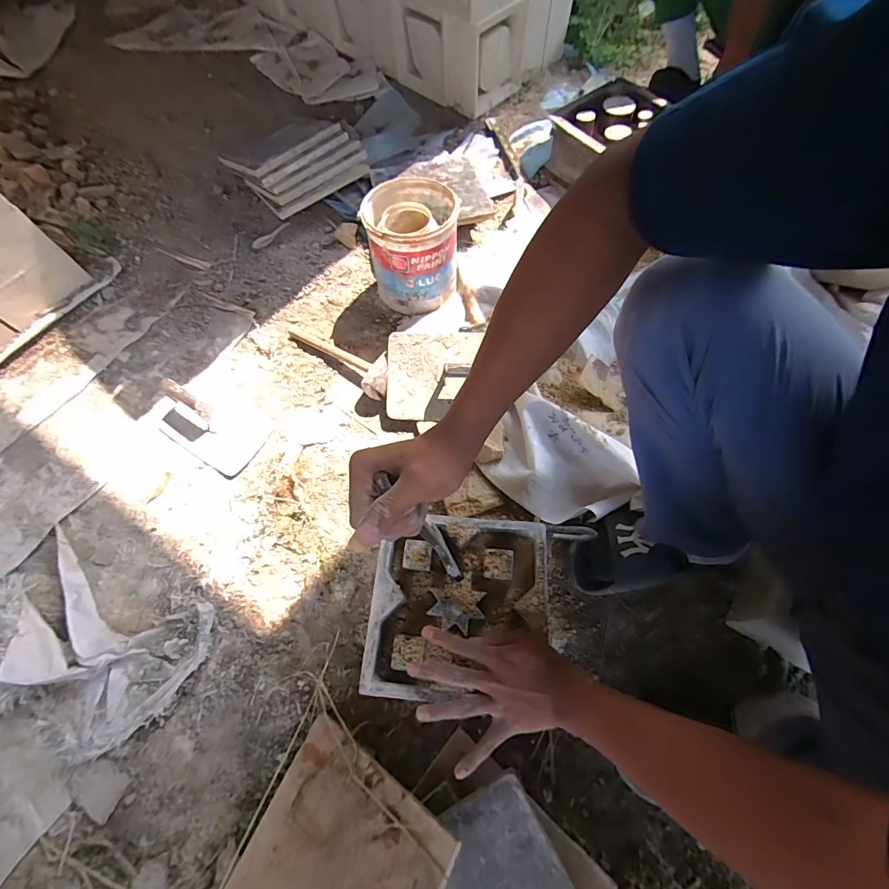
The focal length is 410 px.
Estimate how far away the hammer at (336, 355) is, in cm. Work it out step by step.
Edges: (289, 328), (383, 398)
True size across the view ≈ 24.1 cm
Apparent size = √((383 - 289)² + (398 - 328)²) = 117 px
Distance = focal length × true size / apparent size = 410 × 24.1 / 117 = 84.5 cm
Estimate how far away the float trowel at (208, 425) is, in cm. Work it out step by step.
Edges: (158, 385), (259, 451)
True size across the view ≈ 23.6 cm
Apparent size = √((259 - 158)² + (451 - 385)²) = 121 px
Distance = focal length × true size / apparent size = 410 × 23.6 / 121 = 80.0 cm
